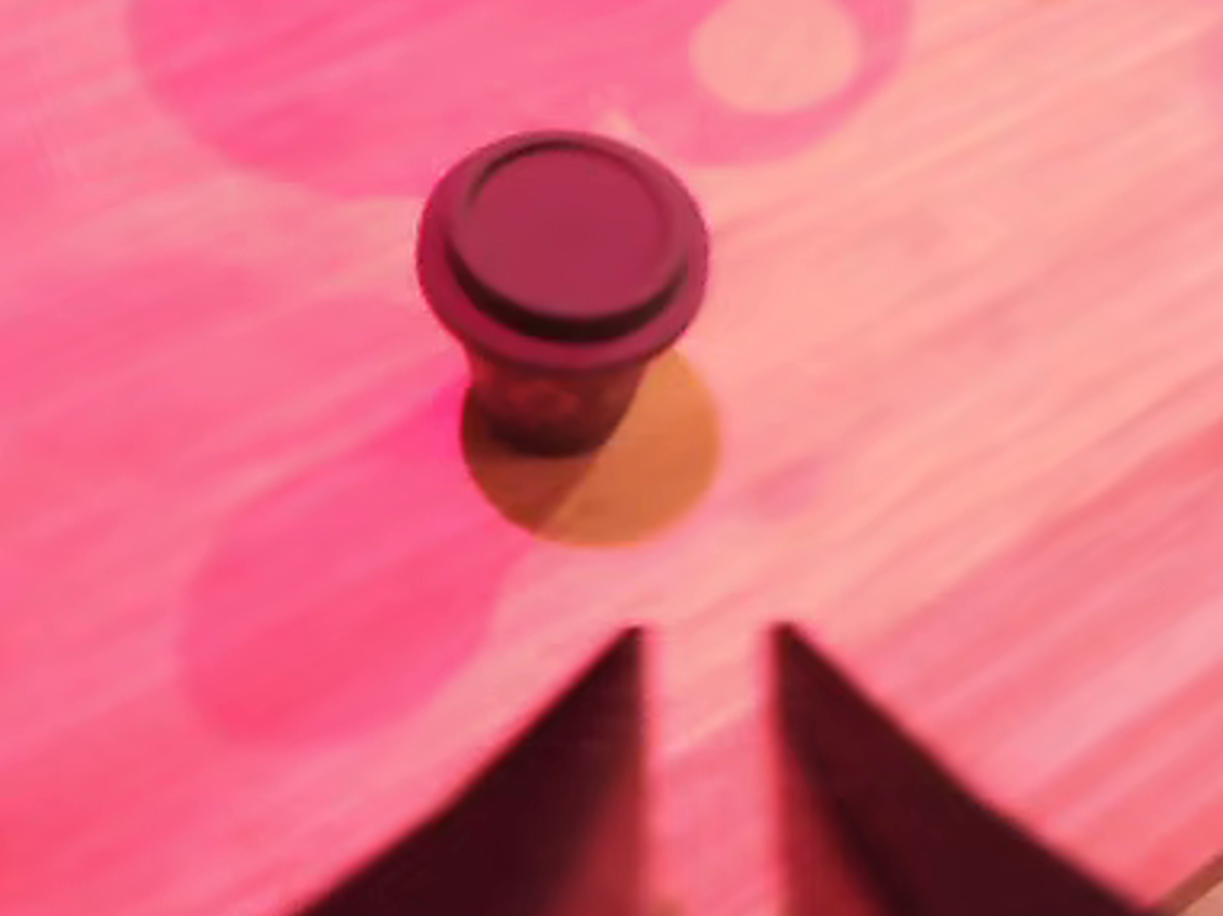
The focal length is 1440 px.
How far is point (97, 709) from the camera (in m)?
0.182
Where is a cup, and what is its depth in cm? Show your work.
Location: (561, 241)
Edge pixels: (429, 196), (655, 354)
Span in pixels = sqrt((655 - 429)**2 + (354 - 196)**2) = 276 px
True span ~ 3.4 cm
Distance = focal length * true span / span in pixels = 1440 * 3.4 / 276 = 17.7 cm
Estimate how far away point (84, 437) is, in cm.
20.0
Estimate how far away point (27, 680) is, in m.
0.182
